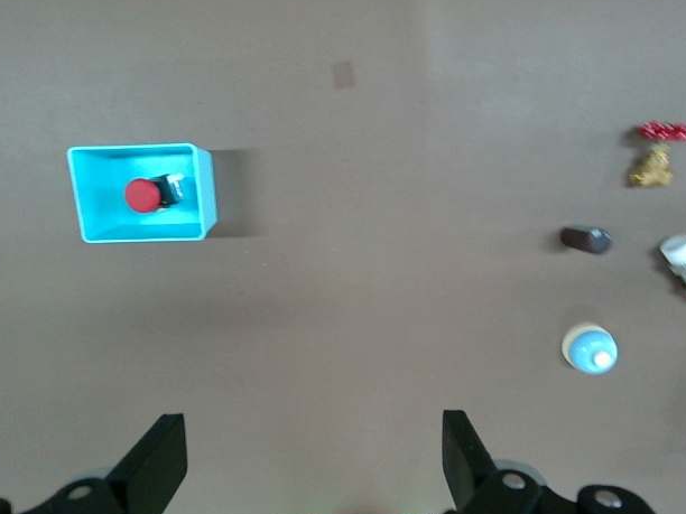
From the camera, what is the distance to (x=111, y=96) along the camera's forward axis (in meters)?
0.53

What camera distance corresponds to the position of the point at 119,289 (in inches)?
23.11

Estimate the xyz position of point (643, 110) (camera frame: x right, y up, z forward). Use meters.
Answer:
(0.362, 0.177, 0.516)

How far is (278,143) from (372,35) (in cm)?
16.8

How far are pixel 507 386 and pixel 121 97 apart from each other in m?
0.63

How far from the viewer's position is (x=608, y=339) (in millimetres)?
558

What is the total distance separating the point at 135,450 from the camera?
0.12 metres

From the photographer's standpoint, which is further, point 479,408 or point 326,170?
point 479,408

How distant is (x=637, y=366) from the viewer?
0.59m

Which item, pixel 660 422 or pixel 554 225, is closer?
pixel 554 225

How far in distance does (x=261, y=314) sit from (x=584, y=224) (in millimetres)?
437

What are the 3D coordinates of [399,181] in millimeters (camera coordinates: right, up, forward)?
(71, 94, 544)

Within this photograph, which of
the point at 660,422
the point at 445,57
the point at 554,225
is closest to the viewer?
the point at 445,57

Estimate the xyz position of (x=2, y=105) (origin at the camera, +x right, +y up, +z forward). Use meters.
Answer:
(-0.420, 0.187, 0.534)

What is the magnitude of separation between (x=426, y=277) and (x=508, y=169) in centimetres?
16.9

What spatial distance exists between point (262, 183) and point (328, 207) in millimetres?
89

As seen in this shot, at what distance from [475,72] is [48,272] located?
0.61m

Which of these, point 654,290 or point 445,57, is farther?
point 654,290

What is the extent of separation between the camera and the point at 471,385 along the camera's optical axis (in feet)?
2.00

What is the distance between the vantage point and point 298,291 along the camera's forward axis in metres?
0.58

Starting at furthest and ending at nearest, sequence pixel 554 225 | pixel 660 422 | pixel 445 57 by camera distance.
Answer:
pixel 660 422 → pixel 554 225 → pixel 445 57

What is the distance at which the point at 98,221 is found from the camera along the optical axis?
0.52 metres

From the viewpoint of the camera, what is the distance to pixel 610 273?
56.5 cm
